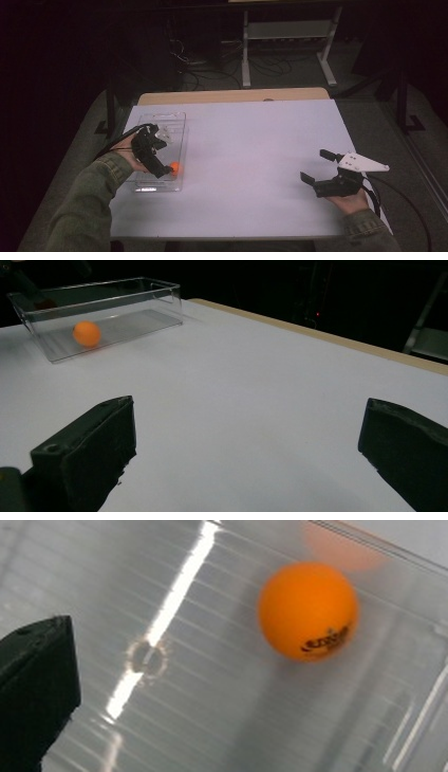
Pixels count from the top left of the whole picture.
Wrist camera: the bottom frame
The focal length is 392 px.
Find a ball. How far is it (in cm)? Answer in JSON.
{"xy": [306, 609], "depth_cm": 14.4}
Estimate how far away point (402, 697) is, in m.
0.176
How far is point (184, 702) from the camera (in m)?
0.197
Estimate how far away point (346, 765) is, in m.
0.179
